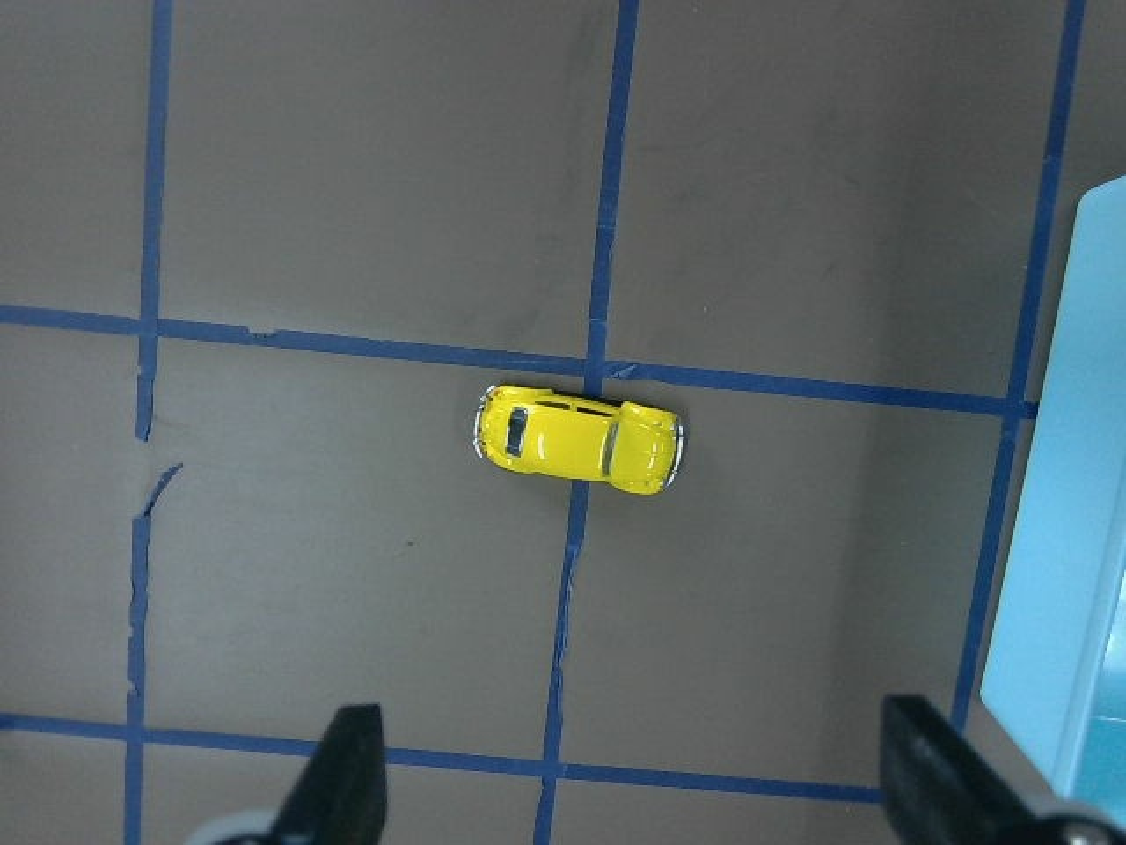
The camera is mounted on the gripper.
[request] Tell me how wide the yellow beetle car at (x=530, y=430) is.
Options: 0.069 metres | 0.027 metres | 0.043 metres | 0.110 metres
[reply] 0.043 metres
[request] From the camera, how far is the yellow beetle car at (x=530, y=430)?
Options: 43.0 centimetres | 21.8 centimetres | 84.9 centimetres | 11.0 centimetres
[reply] 43.0 centimetres
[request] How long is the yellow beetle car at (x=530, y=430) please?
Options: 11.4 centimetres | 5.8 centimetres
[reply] 11.4 centimetres
